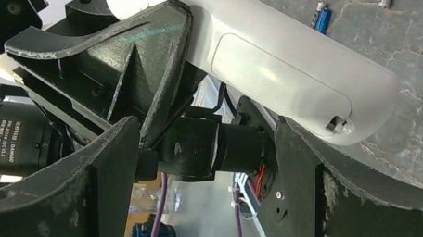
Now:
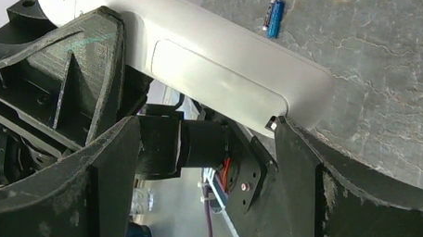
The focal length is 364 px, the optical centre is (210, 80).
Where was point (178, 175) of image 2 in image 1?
[212, 178]
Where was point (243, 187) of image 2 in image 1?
[278, 195]
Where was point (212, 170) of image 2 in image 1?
[245, 176]
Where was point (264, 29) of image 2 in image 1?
hidden
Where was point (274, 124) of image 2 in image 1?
moved
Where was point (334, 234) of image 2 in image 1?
on the gripper
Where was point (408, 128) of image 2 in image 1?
out of view
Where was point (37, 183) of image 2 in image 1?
on the gripper
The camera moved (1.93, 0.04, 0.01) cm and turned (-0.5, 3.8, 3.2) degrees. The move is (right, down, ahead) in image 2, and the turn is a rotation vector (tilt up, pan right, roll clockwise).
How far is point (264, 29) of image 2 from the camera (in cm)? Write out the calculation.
Same point in image 1: hidden, so can't triangulate
Estimated depth ≈ 42.8 cm
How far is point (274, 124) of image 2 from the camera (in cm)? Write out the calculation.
Same point in image 1: it moved, so can't triangulate
Estimated depth ≈ 14.9 cm
